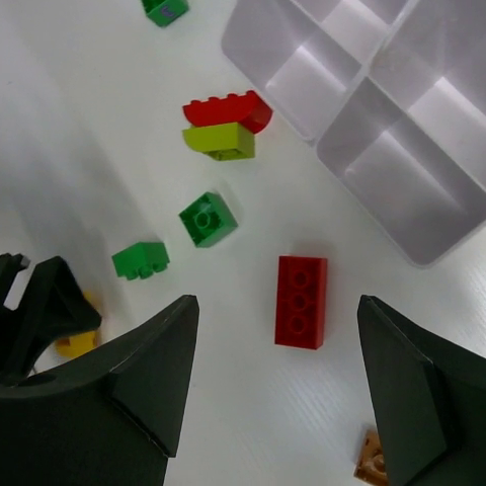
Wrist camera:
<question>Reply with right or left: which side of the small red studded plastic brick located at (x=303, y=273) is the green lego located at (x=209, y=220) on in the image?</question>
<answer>left</answer>
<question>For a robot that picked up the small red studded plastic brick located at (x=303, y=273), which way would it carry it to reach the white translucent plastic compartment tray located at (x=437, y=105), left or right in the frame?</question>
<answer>right</answer>
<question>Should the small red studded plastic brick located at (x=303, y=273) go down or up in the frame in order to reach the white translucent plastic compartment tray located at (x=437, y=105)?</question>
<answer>up</answer>
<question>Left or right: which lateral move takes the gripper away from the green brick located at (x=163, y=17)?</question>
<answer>right</answer>
